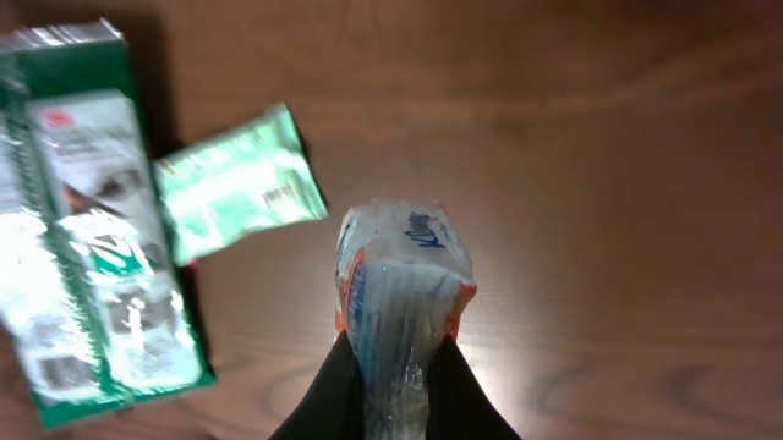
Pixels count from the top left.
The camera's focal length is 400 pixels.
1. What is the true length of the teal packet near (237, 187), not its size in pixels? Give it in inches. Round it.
5 inches
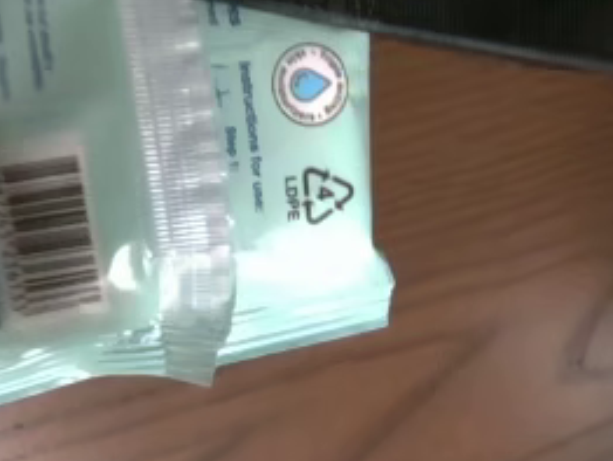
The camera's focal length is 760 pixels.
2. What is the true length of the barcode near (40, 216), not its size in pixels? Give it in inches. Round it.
1 inch
